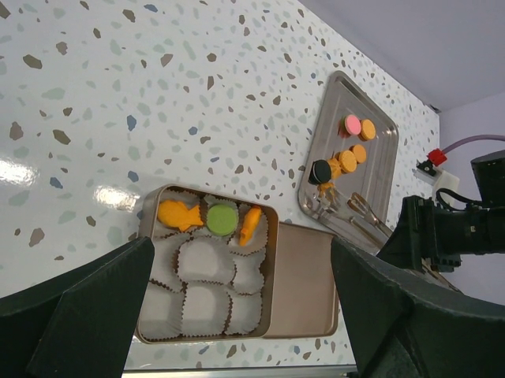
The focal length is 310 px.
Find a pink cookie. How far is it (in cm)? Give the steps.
Location: (351, 122)
Opposite edges: (352, 115), (352, 135)
Apparent span = 135 - 115 = 20 px
Real span ≈ 4.5 cm
Depth = focal length · real span / apparent span = 310 · 4.5 / 20 = 69.8 cm
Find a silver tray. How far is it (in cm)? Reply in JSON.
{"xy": [371, 180], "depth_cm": 70.1}
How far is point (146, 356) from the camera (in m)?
0.38
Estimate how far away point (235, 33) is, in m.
0.54
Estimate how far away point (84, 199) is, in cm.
36.4
